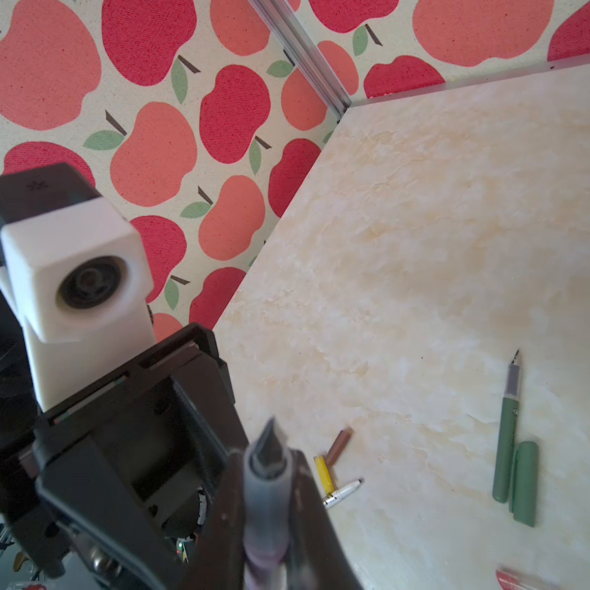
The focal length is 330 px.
Input: Which way, left or right in the camera view, would the dark green pen cap at <527, 449> need to slide to close the horizontal gap with the nib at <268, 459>?
Output: left
Input: If a vertical line is drawn on the image halfway between the dark green pen cap at <527, 449> and the nib, is the dark green pen cap at <527, 449> to its right or left?
Output: right
Input: To make the dark green pen cap at <527, 449> as far from the camera as the nib, which way would the dark green pen cap at <527, 449> need to move, away from the camera or toward the camera?
Output: toward the camera
Input: Were the two exactly the same model, which would appear tinier in this gripper's view, the dark green pen cap at <527, 449> or the nib?
Output: the dark green pen cap
